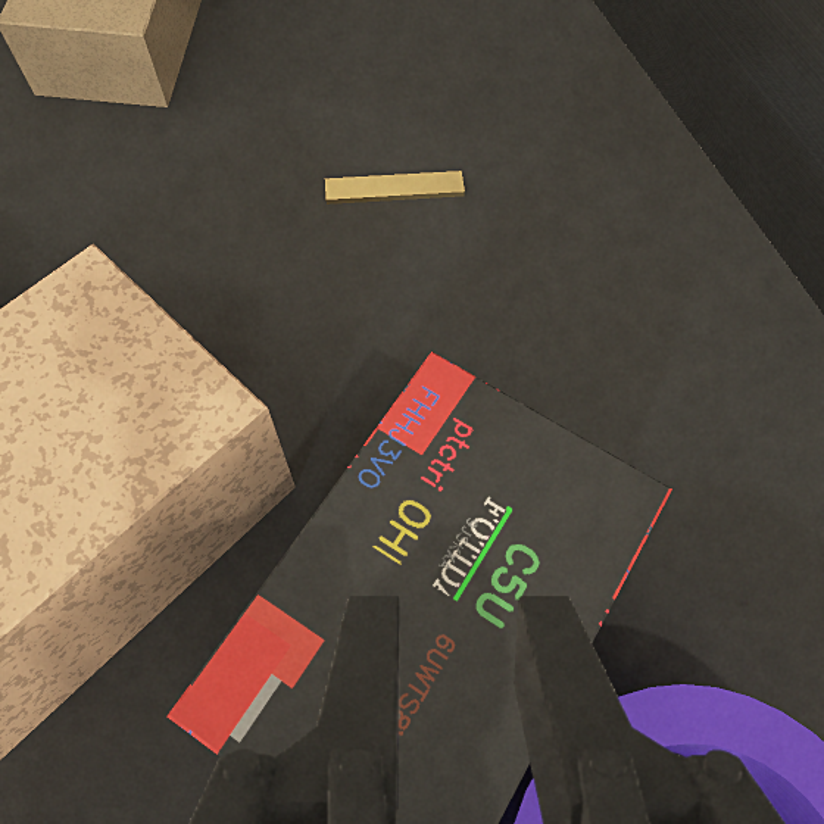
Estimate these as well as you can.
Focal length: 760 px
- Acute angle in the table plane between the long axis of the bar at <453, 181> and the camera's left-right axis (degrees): 5
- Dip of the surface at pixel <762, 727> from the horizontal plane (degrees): 0
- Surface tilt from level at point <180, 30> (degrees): 90
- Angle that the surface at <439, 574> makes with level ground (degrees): 0
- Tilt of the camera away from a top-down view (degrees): 25
